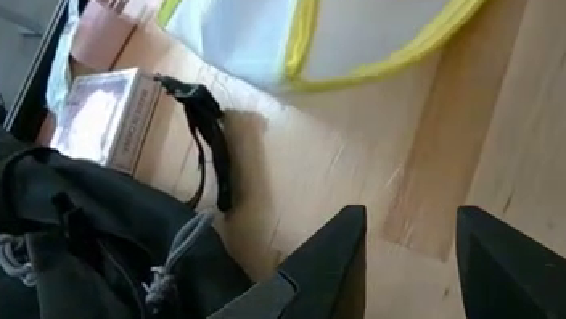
In this photo, of the point at 135,34 and the point at 516,213, the one closer to the camera is the point at 516,213.
Weighing the point at 106,160 against the point at 114,248 for camera distance, the nearer is the point at 114,248.
Along the camera's viewing axis, the point at 394,37 is nine inches out.
The point at 105,236 is at a depth of ten inches.
The point at 394,37 and the point at 106,160 are eight inches apart.
Straight-line distance, the point at 90,136 to the point at 135,34: four inches.
